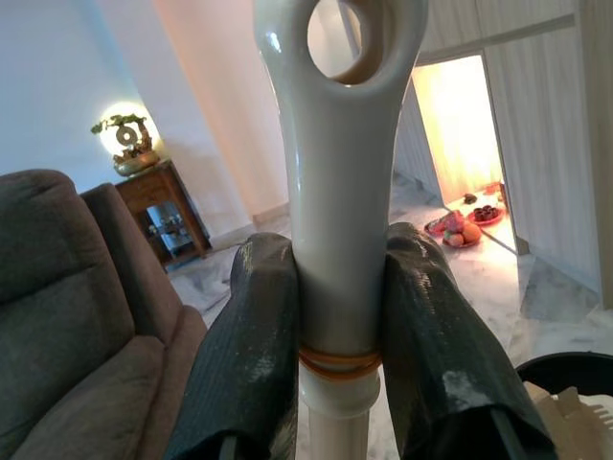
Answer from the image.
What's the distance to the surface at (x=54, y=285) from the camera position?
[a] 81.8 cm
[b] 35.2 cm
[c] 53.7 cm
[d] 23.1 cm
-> a
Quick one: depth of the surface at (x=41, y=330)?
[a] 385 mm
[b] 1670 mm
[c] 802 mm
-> c
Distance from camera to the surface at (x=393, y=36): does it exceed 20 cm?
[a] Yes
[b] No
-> b
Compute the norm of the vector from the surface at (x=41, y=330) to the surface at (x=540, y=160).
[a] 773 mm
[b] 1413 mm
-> b
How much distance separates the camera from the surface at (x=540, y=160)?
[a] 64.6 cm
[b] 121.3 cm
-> b
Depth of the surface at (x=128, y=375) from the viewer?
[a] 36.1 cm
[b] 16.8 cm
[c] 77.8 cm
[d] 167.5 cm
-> c
